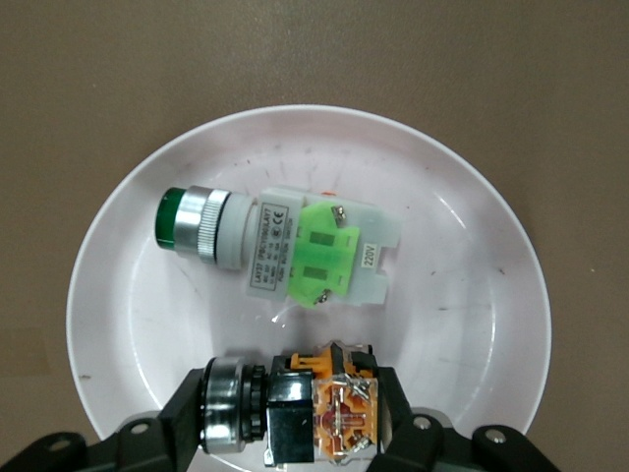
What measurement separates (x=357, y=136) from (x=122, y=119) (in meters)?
0.09

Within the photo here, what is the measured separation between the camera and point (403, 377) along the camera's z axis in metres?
0.16

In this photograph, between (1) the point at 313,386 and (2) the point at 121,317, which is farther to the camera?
(2) the point at 121,317

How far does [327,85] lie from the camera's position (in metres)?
0.14

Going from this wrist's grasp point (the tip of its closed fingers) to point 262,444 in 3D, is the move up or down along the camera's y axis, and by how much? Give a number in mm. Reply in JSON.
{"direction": "down", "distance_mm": 30}

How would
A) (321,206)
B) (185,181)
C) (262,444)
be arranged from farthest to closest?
1. (262,444)
2. (185,181)
3. (321,206)

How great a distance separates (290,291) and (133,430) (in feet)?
0.20

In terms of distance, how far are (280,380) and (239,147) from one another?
8.7 centimetres

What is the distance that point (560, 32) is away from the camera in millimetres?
137

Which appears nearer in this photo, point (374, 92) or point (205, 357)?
point (374, 92)

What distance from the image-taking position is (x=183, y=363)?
0.545ft

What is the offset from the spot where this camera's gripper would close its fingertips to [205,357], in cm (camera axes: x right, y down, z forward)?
(-3.8, -1.1, 0.1)

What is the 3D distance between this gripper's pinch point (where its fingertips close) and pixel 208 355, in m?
0.04

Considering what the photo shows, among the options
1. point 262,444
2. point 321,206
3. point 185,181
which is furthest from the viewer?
point 262,444

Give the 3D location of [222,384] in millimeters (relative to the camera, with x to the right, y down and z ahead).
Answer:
(-34, 52, 138)

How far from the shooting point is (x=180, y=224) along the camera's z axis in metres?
0.13

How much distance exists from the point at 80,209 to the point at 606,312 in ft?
0.73

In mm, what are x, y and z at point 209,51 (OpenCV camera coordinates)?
(-41, -71, 143)

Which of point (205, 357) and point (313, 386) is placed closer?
point (313, 386)

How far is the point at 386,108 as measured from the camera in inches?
5.69

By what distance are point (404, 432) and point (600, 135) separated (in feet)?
0.43

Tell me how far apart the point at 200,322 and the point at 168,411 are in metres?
0.04

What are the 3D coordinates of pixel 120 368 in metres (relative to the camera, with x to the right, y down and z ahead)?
(-0.086, 0.056, 0.164)

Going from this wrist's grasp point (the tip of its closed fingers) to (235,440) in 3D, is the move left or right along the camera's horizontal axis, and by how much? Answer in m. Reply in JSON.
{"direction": "left", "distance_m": 0.019}

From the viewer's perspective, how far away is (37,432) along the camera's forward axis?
0.587 feet

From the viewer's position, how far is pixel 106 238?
0.474ft

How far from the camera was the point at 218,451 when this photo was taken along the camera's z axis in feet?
0.45
